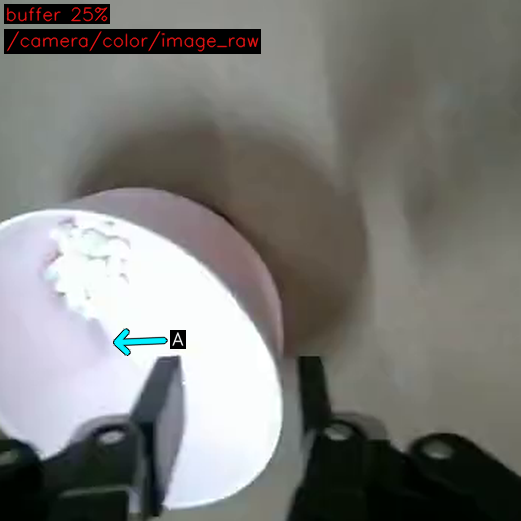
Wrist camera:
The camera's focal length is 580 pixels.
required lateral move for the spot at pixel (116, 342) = left
